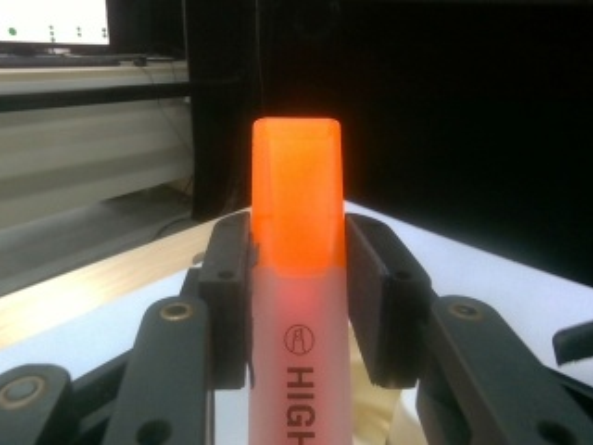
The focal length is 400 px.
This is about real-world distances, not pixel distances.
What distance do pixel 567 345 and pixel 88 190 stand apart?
1.534 meters

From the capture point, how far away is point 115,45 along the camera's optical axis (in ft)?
5.175

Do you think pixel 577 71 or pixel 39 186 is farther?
pixel 39 186

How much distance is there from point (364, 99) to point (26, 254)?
141.1cm

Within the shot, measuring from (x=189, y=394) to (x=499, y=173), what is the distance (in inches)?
38.06

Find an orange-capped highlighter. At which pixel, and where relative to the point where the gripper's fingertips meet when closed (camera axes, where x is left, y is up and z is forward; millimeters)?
[299,279], offset (-1, -5, -24)

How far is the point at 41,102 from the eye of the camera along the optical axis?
86.7cm

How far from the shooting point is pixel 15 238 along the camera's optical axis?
1.602 metres

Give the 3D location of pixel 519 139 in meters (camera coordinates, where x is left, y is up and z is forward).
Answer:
(-0.454, 0.169, 0.865)

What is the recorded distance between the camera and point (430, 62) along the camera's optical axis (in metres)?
0.986

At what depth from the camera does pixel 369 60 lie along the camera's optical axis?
1.099 metres

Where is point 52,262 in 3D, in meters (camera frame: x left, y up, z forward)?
(0.962, -0.158, 1.501)

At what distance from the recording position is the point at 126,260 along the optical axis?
458mm

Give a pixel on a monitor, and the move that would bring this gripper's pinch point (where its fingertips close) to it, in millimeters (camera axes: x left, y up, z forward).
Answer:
(15, 25), offset (942, 672, 1147)

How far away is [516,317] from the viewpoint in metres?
0.409

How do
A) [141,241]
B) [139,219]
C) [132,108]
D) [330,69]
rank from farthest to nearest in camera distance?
[139,219] → [141,241] → [132,108] → [330,69]

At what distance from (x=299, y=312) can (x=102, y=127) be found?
155.3 centimetres

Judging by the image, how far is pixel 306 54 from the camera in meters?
1.257

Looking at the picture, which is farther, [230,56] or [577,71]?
[230,56]
